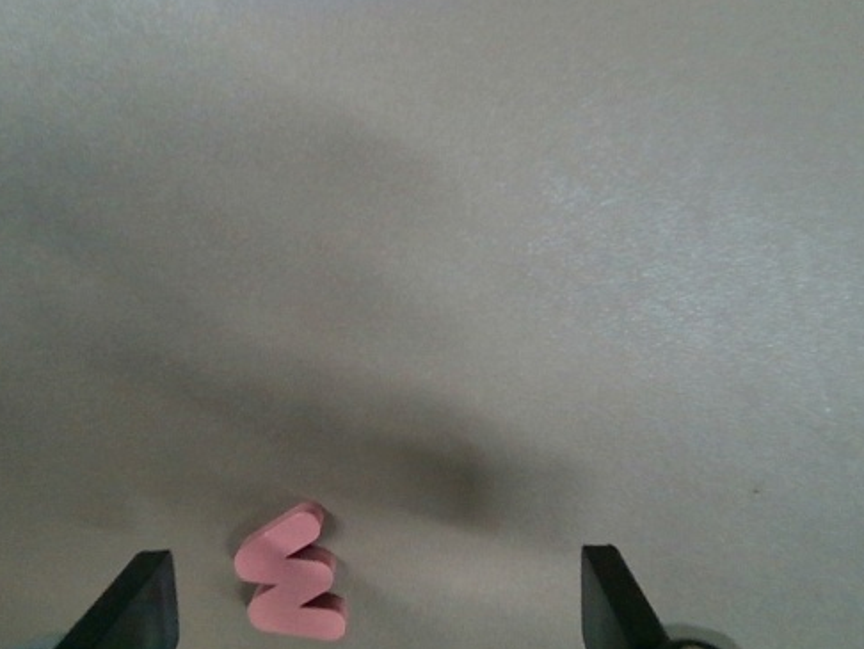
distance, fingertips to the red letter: 30 mm
